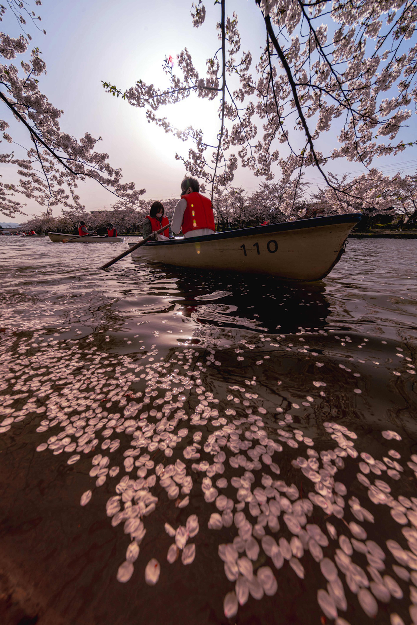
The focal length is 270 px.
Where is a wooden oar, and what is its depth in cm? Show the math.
Location: (134, 247)
Endpoints: (100, 269), (170, 224)
Span in the image = √((170 − 100)² + (269 − 224)²) = 83 px
Real span ≈ 126.1 cm
Depth = focal length × real span ÷ span in the image = 270 × 126.1 ÷ 83 = 410.2 cm
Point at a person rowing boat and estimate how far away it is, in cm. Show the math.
Location: (192, 212)
Endpoints: (189, 178), (195, 235)
Span in the image = √((195 − 189)² + (235 − 178)²) = 57 px
Real span ≈ 80.0 cm
Depth = focal length × real span ÷ span in the image = 270 × 80.0 ÷ 57 = 378.9 cm
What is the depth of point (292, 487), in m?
1.025
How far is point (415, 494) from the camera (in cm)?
101.0
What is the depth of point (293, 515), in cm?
97.6
